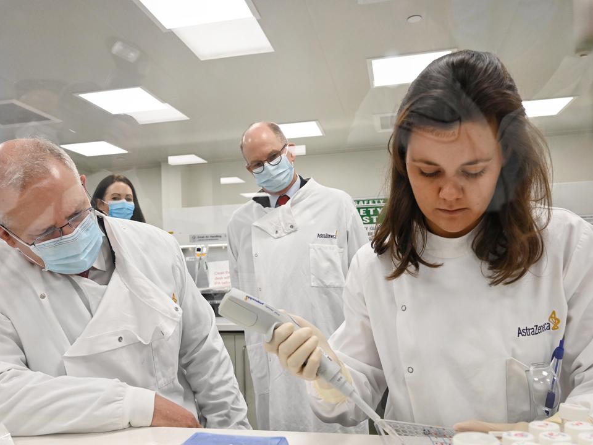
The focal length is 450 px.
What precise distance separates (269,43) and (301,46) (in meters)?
0.10

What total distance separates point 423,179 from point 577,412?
0.50 m

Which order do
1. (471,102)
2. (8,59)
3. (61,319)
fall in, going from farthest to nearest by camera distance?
(8,59)
(61,319)
(471,102)

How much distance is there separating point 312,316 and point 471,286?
56cm

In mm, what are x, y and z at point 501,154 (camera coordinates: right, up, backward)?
(429, 143, -964)

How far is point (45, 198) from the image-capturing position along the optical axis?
3.83 feet

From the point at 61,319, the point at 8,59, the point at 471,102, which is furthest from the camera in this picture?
the point at 8,59

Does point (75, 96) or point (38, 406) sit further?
point (75, 96)

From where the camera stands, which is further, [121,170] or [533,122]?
[121,170]

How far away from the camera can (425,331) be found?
99cm

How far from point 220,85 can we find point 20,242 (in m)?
0.75

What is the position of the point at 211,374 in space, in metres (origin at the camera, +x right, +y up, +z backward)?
(-0.27, -0.48, -1.40)

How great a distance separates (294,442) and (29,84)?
54.6 inches

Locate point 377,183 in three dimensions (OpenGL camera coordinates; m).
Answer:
(0.23, 0.11, -1.28)

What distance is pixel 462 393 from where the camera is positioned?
956 mm

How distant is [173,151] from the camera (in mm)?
1521

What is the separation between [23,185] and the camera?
1166 millimetres

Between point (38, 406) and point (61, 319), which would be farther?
point (61, 319)

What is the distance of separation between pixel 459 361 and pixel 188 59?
3.79ft

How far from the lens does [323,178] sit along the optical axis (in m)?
1.43

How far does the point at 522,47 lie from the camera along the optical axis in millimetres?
1260

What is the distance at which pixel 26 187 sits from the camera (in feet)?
3.82

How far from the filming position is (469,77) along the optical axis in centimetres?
94
